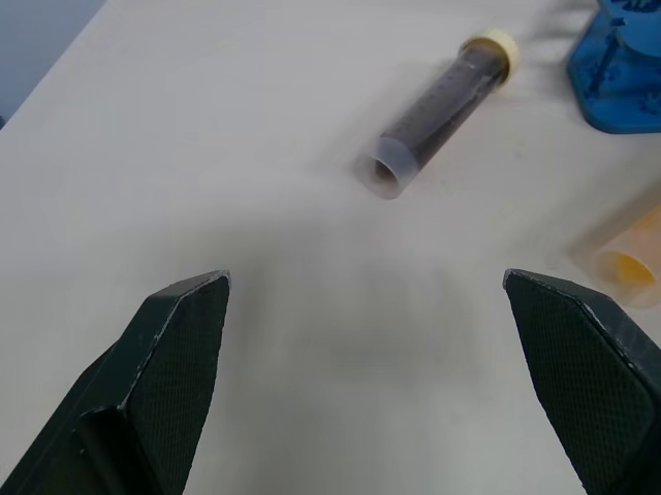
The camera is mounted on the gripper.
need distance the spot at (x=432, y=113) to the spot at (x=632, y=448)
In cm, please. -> 16cm
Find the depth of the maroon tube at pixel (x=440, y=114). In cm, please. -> 19cm
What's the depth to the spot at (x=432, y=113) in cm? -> 19cm
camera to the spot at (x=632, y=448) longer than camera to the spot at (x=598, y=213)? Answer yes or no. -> no
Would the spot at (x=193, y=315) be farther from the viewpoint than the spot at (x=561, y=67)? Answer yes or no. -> no
